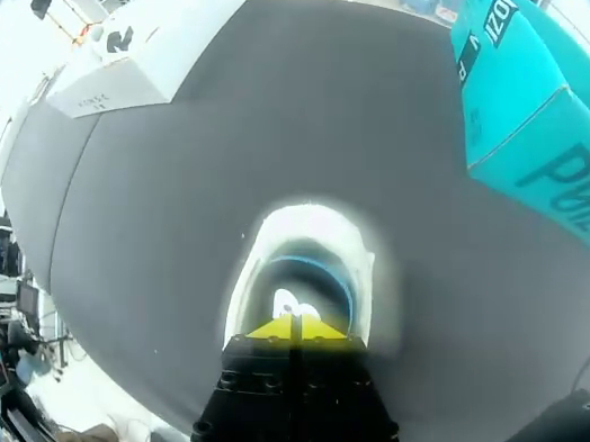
Query: Say the depth of the spot at pixel (422, 53). Tell me briefly.
Result: About 233 mm from the camera.
Query: Need to know the nearer one: the spot at pixel (107, 149) or the spot at pixel (145, 264). Answer in a sentence.
Result: The closer one is the spot at pixel (145, 264).
Query: Could you estimate how far the spot at pixel (420, 223) is from the camera? Answer in a sentence.
Result: It's about 195 mm away.
Query: Please tell me the depth of the spot at pixel (188, 367) as seen from the camera. Tell me briefly.
Result: Roughly 198 mm.
Query: In three-dimensional space, how far apart are the spot at pixel (145, 264) and the spot at pixel (107, 149)? Tell me briefly.
Result: Estimated: 214 mm.
Query: What's the distance from my viewpoint to the spot at pixel (375, 170)? Answer in a sentence.
Result: I'd say 211 mm.
Query: Give me the range from the camera to the spot at pixel (346, 151). Tell me briefly.
Result: Somewhere near 218 mm.
Query: Using depth, how far is the spot at pixel (188, 367) from the spot at pixel (375, 170)? Answer in a sentence.
Result: That's roughly 275 mm.
